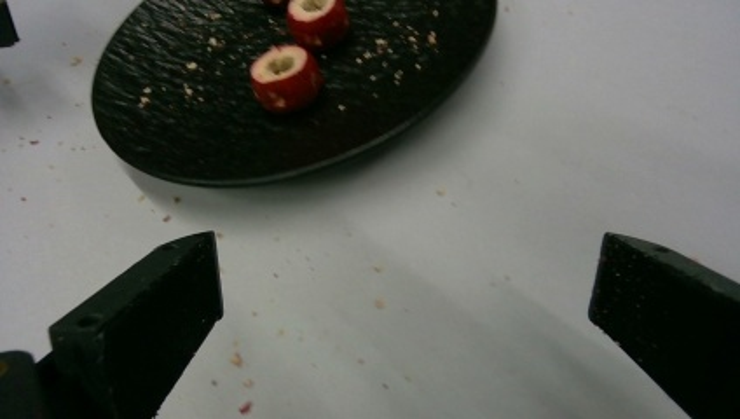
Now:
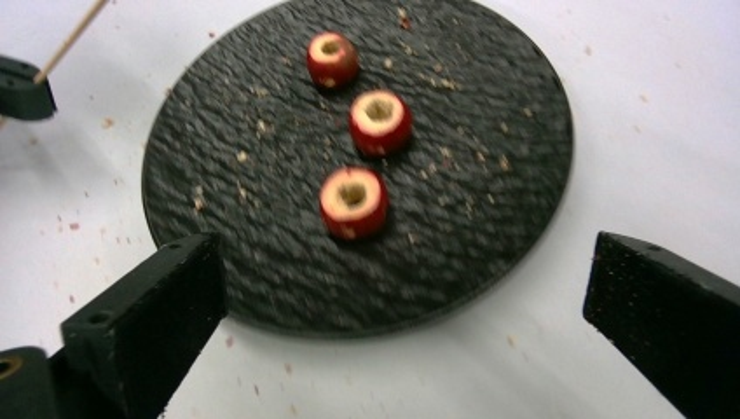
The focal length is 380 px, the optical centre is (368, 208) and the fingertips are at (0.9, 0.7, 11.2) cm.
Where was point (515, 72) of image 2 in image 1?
out of view
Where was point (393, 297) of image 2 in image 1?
[318, 148]
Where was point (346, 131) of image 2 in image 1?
[288, 36]
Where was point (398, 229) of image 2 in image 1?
[331, 103]
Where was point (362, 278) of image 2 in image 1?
[291, 140]
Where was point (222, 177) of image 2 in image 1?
[171, 82]
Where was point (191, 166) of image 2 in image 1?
[142, 74]
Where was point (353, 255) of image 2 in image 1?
[285, 127]
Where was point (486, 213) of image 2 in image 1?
[413, 79]
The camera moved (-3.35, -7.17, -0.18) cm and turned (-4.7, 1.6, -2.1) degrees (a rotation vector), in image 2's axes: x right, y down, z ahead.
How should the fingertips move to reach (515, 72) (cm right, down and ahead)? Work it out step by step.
In image 1: out of view, so can't triangulate
Estimated depth ≈ 19.1 cm
Right of the camera = (x - centre x) × depth / focal length = (515 - 368) × 19.1 / 380 = 7.4 cm
Down from the camera = (y - centre y) × depth / focal length = (72 - 208) × 19.1 / 380 = -6.8 cm
From the fingertips = (right, down, depth) - fingertips = (7.4, -6.8, 19.1) - (0.9, 0.7, 11.2) = (6.5, -7.5, 7.9) cm
Between the fingers? no
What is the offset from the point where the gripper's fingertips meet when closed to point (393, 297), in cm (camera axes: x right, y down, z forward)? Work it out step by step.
In image 1: (318, 148)
Lens distortion: small
Corrected for the turn = (318, 148) rotated by (4.7, -1.6, 2.1) degrees = (309, 113)
Parallax in y = 113 - 297 = -184 px
Pixels from centre = 113 - 208 = -95 px
Depth = (focal length × move down - pixels from centre × move ahead) / parallax = (380 × (-7.17) - (-95) × (-0.18)) / (-184) = (-2724.6 - 17.1) / (-184) = -2741.7 / (-184) = 14.9 cm
Right of the camera = (x - centre x) × depth / focal length = (393 - 368) × 14.9 / 380 = 1.0 cm
Down from the camera = (y - centre y) × depth / focal length = (297 - 208) × 14.9 / 380 = 3.5 cm
From the fingertips = (right, down, depth) - fingertips = (1.0, 3.5, 14.9) - (0.9, 0.7, 11.2) = (0.1, 2.8, 3.7) cm
Between the fingers? no
